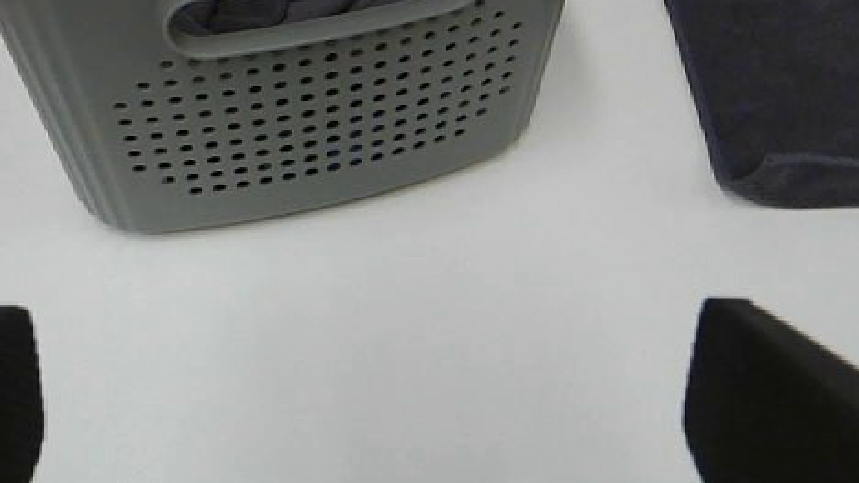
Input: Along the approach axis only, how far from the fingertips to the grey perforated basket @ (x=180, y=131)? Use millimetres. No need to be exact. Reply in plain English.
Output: The grey perforated basket: 240 mm.
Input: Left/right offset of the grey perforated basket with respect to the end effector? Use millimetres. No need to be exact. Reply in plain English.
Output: Should be 70 mm left.
